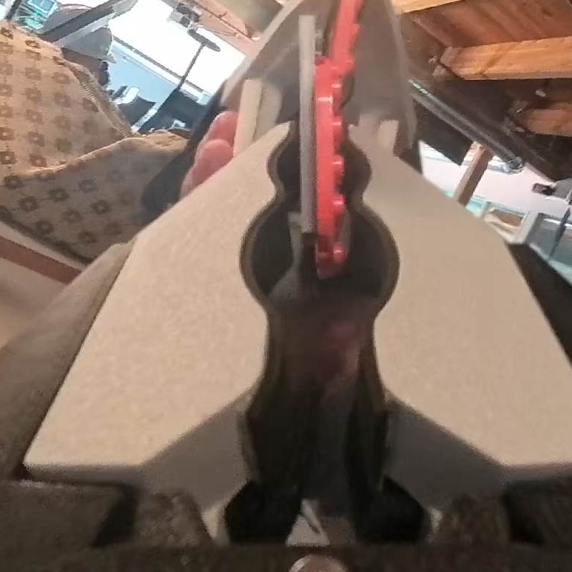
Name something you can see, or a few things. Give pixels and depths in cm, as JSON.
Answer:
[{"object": "red studded plate", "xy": [332, 171], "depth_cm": 11.6}, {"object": "patterned bag", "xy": [48, 140], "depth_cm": 57.7}, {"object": "white plate", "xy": [307, 133], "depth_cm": 12.1}]

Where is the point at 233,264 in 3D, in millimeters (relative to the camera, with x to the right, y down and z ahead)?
(-8, -4, 92)

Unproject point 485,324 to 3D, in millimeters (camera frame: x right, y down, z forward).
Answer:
(27, 5, 81)

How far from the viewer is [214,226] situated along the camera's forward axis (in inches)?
3.93

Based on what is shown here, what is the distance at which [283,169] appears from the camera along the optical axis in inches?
4.55

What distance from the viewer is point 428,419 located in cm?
7.1

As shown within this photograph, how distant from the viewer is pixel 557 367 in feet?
0.248

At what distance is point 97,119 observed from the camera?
60.6 centimetres

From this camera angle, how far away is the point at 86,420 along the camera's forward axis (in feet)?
0.241

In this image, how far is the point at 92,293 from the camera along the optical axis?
0.293 feet

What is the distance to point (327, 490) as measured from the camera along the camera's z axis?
16.3cm
